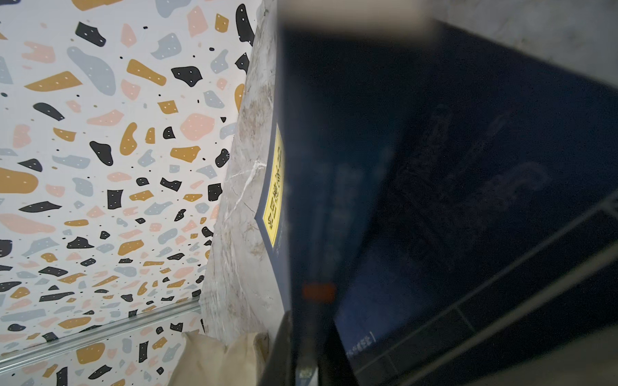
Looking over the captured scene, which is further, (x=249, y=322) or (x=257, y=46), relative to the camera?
(x=249, y=322)

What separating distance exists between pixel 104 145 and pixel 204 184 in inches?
7.58

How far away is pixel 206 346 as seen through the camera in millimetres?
337

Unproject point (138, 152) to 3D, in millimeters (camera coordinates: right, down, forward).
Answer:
(-317, -70, 424)

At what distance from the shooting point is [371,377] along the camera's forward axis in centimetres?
12.2

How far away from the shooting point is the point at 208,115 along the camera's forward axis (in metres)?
0.44

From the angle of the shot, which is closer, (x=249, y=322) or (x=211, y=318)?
(x=249, y=322)

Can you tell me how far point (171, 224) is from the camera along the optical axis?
1.902ft

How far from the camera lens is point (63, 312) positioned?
60.4 cm

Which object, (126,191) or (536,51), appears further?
(126,191)

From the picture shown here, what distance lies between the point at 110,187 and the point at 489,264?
0.58 m

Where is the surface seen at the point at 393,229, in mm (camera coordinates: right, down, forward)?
(38, 15, 105)

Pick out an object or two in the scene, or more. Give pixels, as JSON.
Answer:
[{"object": "thin navy book", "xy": [305, 164]}]

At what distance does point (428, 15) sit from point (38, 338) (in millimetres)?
1051

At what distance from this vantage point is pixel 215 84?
40.4 cm

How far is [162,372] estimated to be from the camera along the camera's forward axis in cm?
72.4

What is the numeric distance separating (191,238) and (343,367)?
2.225 ft

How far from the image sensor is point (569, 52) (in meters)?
0.09
